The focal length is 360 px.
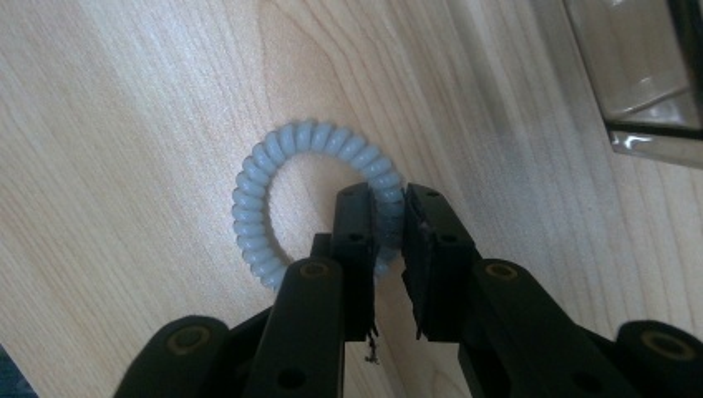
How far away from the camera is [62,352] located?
11.9 cm

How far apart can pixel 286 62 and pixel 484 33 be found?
0.057 metres

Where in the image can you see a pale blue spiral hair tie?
(266,206)

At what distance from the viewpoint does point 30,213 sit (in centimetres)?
10.9

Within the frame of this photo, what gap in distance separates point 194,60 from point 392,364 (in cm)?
11.4

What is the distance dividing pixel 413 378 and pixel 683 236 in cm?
9.9

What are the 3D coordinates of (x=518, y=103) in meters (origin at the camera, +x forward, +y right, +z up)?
(0.106, 0.049, 0.028)

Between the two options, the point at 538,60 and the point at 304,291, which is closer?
the point at 304,291

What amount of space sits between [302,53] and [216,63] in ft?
0.081

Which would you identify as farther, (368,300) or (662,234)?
(662,234)

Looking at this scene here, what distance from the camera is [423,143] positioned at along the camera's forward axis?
0.352 feet

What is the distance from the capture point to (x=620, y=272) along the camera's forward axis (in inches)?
4.60

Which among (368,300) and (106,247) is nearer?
(368,300)

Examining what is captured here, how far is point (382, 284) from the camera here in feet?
0.368

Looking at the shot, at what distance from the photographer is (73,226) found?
110mm

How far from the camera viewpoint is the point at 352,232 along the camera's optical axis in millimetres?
77

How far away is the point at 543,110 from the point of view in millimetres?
106

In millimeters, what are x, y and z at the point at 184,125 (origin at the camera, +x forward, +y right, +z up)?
(105, -49, 21)
